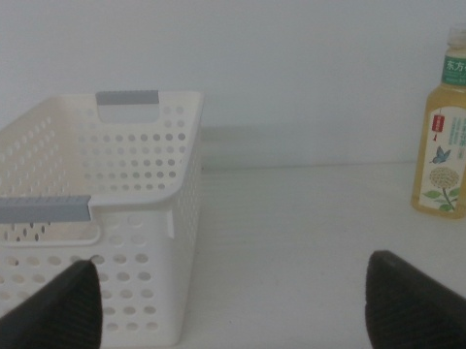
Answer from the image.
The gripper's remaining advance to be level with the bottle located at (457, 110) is 13.5 in.
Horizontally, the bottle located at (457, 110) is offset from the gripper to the right.
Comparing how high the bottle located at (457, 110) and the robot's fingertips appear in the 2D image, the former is higher.
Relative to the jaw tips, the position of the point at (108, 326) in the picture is lower.
